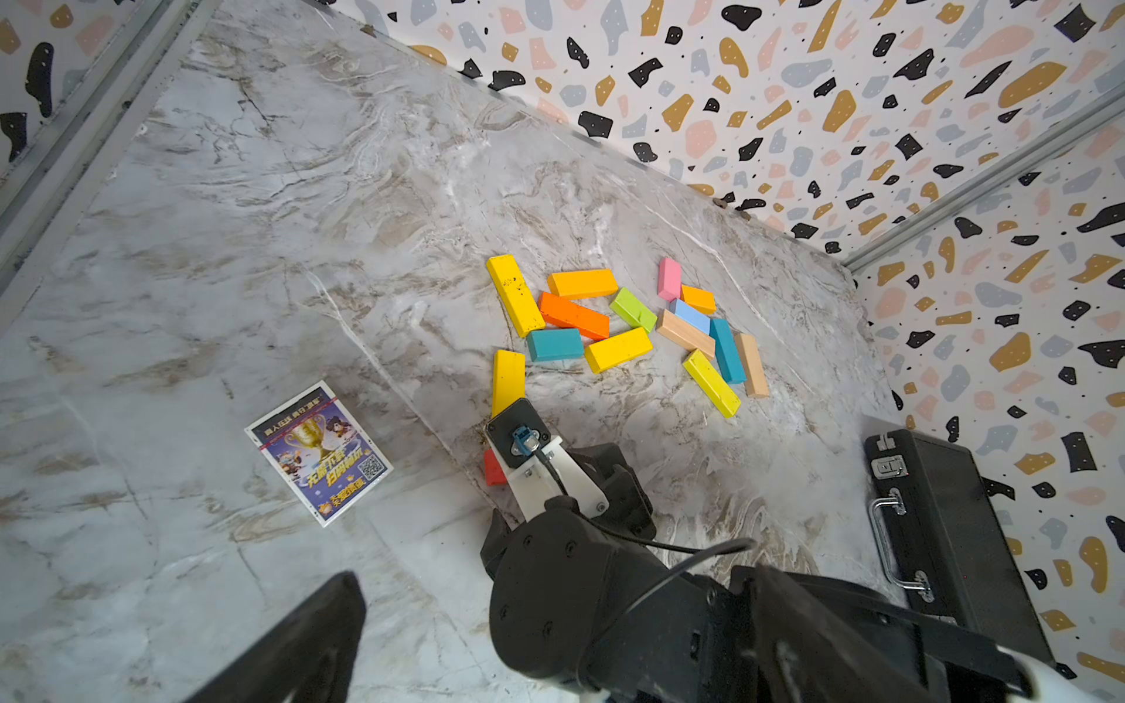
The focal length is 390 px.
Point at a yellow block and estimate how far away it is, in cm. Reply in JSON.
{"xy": [505, 274], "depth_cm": 43.3}
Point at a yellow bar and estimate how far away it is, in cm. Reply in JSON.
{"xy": [630, 345], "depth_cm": 47.4}
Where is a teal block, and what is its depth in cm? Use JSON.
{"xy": [552, 345], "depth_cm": 42.6}
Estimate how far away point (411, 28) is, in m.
0.520
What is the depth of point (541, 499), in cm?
23.2
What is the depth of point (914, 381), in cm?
73.6
